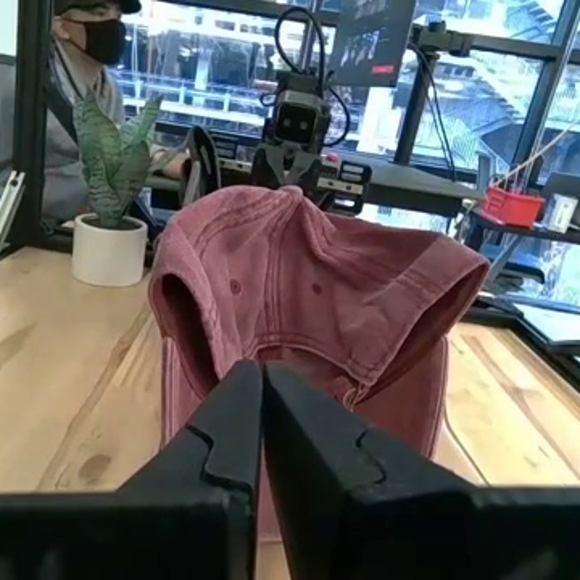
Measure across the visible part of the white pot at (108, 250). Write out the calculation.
Actual span: about 9.3 cm
Opposite edges: (72, 248), (144, 254)
Span in pixels = sqrt((144 - 72)^2 + (254 - 248)^2) = 72 px
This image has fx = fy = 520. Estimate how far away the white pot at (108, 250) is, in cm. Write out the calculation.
Distance = focal length * actual span / span in pixels = 520 * 9.3 / 72 = 67.2 cm
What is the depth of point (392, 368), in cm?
29.8
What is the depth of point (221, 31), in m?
3.564
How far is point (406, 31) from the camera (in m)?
1.058
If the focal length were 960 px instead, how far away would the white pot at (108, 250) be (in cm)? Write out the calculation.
Distance = focal length * actual span / span in pixels = 960 * 9.3 / 72 = 124.0 cm
